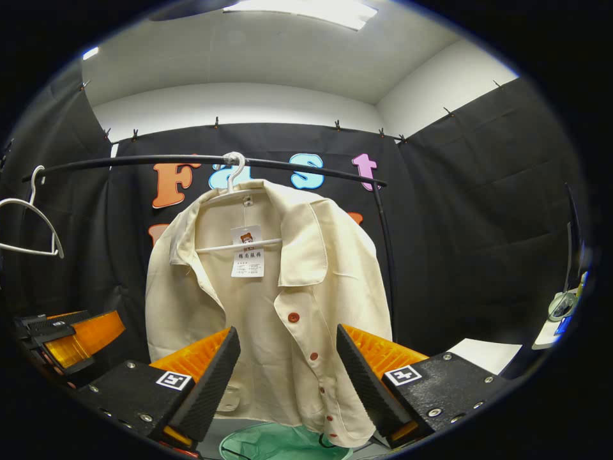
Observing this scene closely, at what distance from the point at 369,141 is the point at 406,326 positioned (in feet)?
4.713

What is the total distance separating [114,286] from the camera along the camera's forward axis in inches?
24.60

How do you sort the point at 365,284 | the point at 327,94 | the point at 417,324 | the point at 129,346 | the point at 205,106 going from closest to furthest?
the point at 365,284 < the point at 129,346 < the point at 417,324 < the point at 205,106 < the point at 327,94

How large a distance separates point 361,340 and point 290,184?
1.029m

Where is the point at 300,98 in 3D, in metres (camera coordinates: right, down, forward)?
(-0.014, -1.632, 1.796)

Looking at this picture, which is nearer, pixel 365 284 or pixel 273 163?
pixel 365 284

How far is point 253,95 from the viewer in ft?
5.325

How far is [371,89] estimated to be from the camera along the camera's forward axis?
1847 mm

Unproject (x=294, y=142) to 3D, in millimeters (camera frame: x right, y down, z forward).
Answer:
(-58, -598, 1122)

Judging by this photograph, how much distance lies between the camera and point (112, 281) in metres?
0.619

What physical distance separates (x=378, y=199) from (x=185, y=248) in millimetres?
508

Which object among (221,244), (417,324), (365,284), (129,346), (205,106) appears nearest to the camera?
(365,284)

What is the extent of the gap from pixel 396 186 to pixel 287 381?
4.404 feet

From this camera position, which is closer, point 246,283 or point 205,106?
point 246,283

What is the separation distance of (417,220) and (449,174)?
436 mm

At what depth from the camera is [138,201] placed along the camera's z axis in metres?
0.799

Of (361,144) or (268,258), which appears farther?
(361,144)

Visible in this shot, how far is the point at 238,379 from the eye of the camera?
0.936ft

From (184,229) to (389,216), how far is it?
1151 millimetres

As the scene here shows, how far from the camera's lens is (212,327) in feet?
0.983

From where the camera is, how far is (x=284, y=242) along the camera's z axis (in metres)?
0.286

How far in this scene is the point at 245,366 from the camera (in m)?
0.289

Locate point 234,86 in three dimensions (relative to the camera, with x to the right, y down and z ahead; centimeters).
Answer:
(-69.0, -173.6, 154.8)
